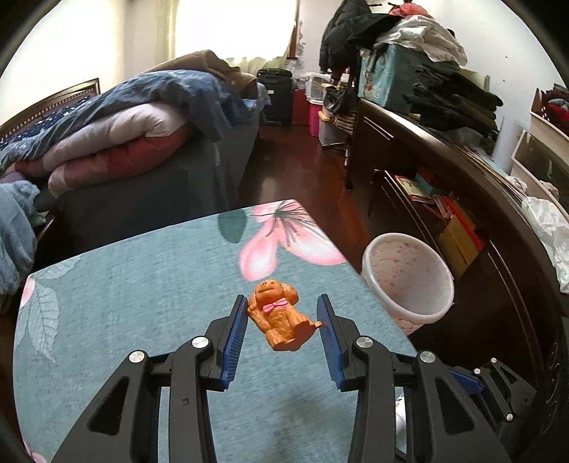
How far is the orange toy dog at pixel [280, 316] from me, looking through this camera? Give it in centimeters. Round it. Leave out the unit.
10
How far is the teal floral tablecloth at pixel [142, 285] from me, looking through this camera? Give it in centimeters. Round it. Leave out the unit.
23
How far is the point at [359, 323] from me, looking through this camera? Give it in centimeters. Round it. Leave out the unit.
22
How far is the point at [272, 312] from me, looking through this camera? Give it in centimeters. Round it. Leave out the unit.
10
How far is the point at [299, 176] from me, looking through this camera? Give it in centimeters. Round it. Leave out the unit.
153
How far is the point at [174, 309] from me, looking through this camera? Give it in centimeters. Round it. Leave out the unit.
22
